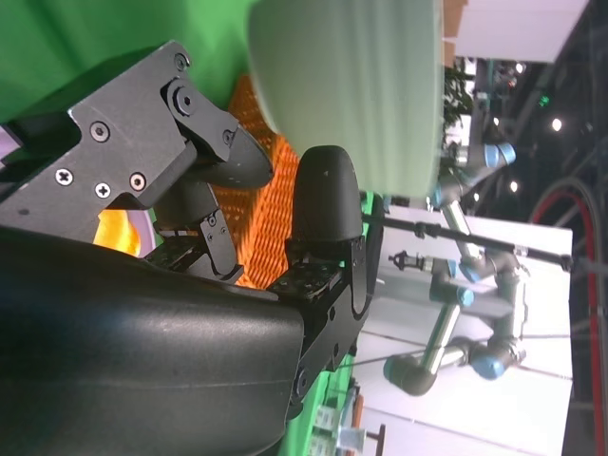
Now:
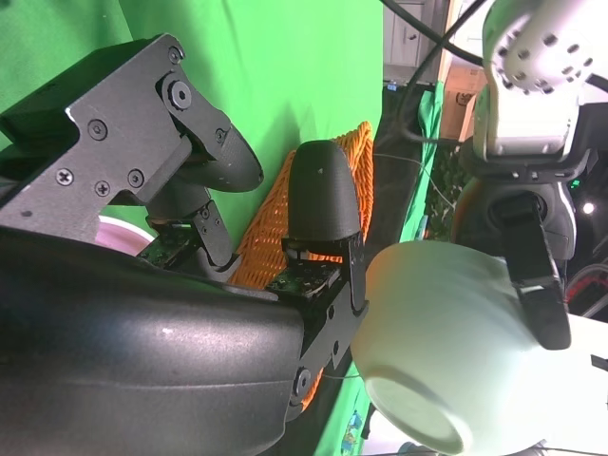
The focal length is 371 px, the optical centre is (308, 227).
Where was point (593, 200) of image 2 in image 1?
[561, 116]
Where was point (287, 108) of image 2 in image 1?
[229, 27]
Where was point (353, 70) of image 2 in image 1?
out of view
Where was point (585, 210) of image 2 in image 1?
[554, 127]
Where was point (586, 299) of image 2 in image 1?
[555, 213]
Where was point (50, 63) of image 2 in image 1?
out of view
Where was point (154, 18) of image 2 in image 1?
out of view
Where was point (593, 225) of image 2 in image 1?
[561, 140]
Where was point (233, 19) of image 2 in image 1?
out of view
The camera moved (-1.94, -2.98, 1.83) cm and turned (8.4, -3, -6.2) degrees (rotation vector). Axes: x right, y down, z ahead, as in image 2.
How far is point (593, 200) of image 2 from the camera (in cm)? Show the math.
Match in image 1: (561, 116)
Lens distortion: small
With the camera's turn undone = (561, 116) rotated by (-8.4, 3, 6.2) degrees = (591, 199)
Shift in x = 591 − 593 = -2 px, too small to triangulate
Estimated depth ≈ 448.1 cm
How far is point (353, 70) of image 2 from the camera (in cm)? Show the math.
Match in image 1: out of view, so can't triangulate
Estimated depth ≈ 59.0 cm
